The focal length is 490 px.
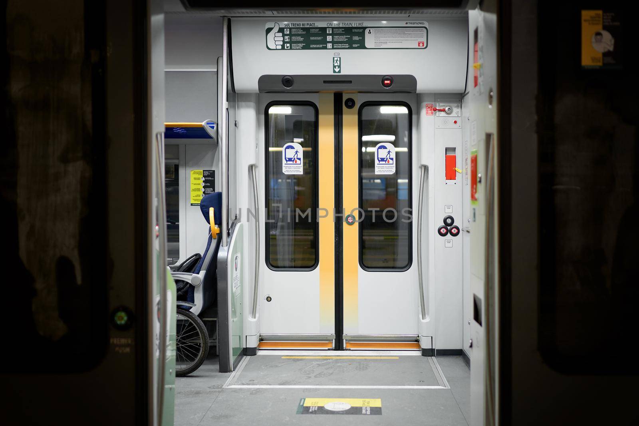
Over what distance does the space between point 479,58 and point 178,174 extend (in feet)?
12.3

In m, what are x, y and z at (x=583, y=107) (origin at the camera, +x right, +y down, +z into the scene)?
(0.96, -0.38, 1.77)

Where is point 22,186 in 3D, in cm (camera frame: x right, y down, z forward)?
(-110, -10, 180)

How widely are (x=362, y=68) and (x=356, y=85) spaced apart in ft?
0.56

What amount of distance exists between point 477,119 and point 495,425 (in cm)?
119

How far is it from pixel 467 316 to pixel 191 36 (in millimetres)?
3915

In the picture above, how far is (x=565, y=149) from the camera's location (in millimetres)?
1766

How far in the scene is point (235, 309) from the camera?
4.62 metres

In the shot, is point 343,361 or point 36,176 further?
point 343,361

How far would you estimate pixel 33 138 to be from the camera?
179 centimetres

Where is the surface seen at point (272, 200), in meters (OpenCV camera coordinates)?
(-0.49, -0.14, 5.18)

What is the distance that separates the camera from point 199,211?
16.7 ft

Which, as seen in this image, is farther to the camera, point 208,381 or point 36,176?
point 208,381

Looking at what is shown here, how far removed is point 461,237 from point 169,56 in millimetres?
3462

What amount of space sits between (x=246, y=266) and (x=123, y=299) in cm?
311

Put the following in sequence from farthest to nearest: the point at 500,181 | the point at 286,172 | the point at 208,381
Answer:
the point at 286,172, the point at 208,381, the point at 500,181

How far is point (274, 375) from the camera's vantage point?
4410mm

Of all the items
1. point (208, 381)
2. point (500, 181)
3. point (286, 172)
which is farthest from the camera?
point (286, 172)

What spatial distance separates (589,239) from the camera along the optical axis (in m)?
1.78

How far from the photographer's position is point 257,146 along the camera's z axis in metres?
5.06

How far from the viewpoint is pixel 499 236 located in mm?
1760

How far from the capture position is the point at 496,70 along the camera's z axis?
1.76 metres
